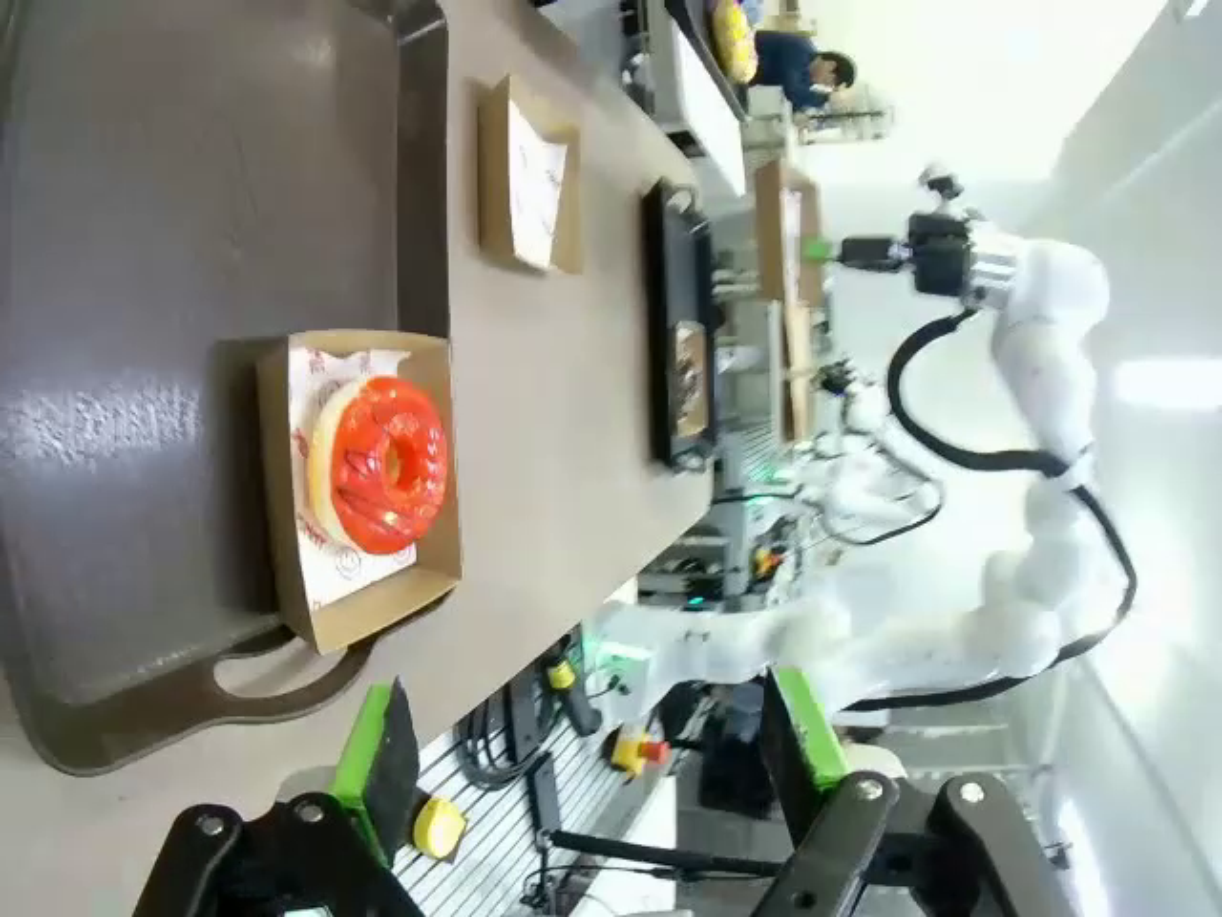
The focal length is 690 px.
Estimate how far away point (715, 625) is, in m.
1.067
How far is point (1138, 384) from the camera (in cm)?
266.9
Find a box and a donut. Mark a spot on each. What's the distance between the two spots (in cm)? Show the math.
Box: pixel (333, 625), depth: about 31.3 cm
Donut: pixel (375, 467), depth: about 32.0 cm
Gap in the image plane: about 8.0 cm
Depth gap = 32.0 - 31.3 = 0.7 cm
Straight-line distance = sqrt(gap in the image plane^2 + depth gap^2) = sqrt(8.0^2 + 0.7^2) = 8.0 cm
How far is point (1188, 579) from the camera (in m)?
2.173
